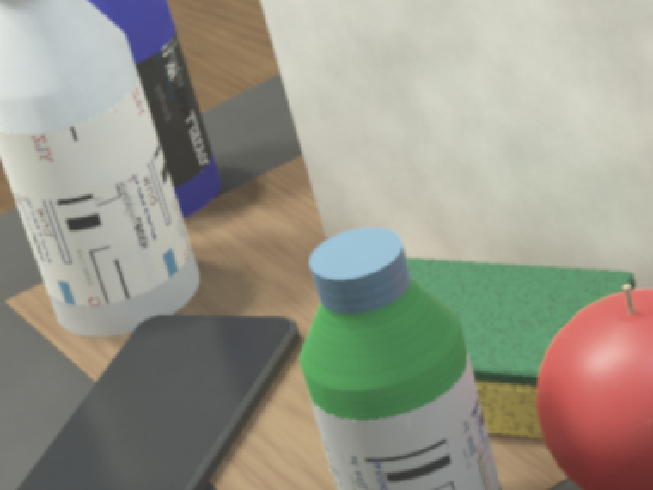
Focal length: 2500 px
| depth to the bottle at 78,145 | 962 mm. |
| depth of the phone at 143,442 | 917 mm. |
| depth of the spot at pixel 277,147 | 1112 mm. |
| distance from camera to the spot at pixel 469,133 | 935 mm. |
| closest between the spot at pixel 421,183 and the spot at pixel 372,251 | The spot at pixel 372,251. |
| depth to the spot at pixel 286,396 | 937 mm. |
